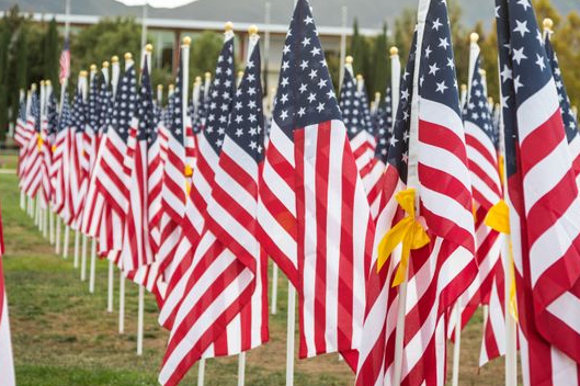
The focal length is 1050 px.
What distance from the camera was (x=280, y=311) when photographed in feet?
54.2

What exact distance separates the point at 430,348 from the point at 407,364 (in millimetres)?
154

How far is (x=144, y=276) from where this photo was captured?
11896mm

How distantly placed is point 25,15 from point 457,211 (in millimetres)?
71202

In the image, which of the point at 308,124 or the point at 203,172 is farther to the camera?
the point at 203,172

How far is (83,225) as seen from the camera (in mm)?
15080

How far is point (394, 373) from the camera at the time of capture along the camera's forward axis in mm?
5334

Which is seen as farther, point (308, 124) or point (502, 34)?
point (308, 124)

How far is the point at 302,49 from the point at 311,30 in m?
0.15

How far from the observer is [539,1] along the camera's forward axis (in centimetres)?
5477

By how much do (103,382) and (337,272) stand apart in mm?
5058

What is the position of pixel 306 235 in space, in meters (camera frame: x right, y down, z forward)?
(0.10, 0.27, 6.66)

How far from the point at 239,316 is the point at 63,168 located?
44.1ft

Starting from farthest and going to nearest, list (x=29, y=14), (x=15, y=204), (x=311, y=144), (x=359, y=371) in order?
(x=29, y=14)
(x=15, y=204)
(x=311, y=144)
(x=359, y=371)

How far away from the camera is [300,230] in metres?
6.67

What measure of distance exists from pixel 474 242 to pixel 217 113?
12.5 feet

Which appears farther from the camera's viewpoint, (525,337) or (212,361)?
(212,361)

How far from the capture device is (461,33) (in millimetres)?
67950

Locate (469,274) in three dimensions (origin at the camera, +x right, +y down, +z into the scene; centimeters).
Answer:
(100, 45, 584)

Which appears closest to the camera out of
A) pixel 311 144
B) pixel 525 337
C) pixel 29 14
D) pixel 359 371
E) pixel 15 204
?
pixel 525 337

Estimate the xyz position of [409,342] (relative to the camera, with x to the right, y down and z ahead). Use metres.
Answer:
(0.63, 0.79, 5.58)

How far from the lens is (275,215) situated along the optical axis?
22.9ft

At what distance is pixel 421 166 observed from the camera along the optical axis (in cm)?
529
